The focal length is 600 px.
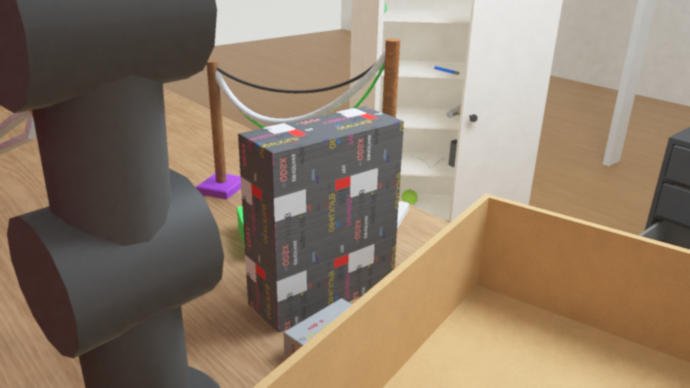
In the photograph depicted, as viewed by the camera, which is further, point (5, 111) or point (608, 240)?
point (5, 111)

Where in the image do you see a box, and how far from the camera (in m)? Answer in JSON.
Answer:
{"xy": [319, 211], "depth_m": 0.611}

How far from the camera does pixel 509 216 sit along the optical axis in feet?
2.183

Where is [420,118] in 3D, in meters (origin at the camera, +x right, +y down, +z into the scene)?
(0.278, -0.275, 2.201)

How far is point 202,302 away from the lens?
0.684 m

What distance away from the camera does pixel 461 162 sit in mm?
2016

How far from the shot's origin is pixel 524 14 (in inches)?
73.60

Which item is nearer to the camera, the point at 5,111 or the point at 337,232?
the point at 337,232

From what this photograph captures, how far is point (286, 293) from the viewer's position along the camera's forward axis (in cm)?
62.3

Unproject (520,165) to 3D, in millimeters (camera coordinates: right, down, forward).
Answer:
(616, -102, 2113)

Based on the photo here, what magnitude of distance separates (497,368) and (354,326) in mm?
191

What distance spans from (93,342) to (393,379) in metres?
0.295

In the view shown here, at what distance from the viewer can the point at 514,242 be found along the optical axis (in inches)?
26.48

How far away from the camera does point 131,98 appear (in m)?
0.342

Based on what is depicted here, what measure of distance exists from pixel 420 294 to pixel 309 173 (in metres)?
0.158

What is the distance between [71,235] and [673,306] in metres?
0.548

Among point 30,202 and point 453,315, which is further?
point 30,202

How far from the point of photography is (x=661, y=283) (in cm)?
59.3
